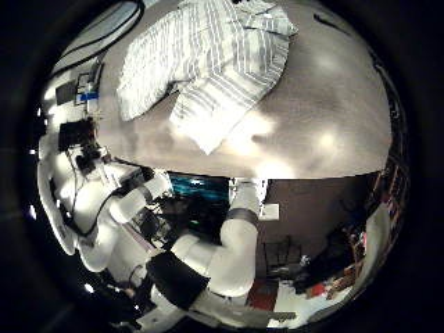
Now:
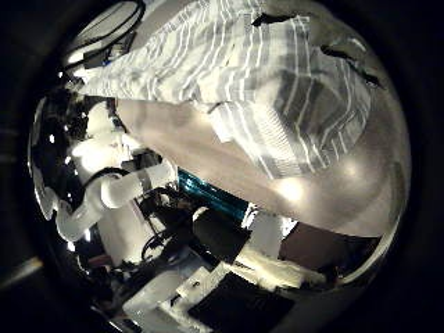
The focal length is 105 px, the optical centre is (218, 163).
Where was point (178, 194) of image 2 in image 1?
[175, 200]
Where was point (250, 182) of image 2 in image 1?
[219, 163]
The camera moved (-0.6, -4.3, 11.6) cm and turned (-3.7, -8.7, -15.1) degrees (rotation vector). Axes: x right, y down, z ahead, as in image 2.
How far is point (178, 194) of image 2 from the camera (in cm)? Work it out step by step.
Same point in image 1: (175, 200)
Lens distortion: small
Without the rotation = (175, 200) rotated by (3.7, 8.7, 15.1) degrees = (186, 181)
Parallax in y = 181 − 194 = -13 px
Pixels from centre = 181 − 163 = 18 px
Depth = (focal length × move down − pixels from centre × move ahead) / parallax = (105 × (-4.3) − 18 × 11.6) / (-13) = (-451.5 − 208.8) / (-13) = -660.3 / (-13) = 50.8 cm
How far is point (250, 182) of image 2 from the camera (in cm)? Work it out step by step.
Same point in image 1: (219, 163)
Lens distortion: small
Without the rotation = (219, 163) rotated by (3.7, 8.7, 15.1) degrees = (236, 159)
Parallax in y = 159 − 182 = -23 px
Pixels from centre = 159 − 163 = -4 px
Depth = (focal length × move down − pixels from centre × move ahead) / parallax = (105 × (-4.3) − (-4) × 11.6) / (-23) = (-451.5 − (-46.4)) / (-23) = -405.1 / (-23) = 17.6 cm
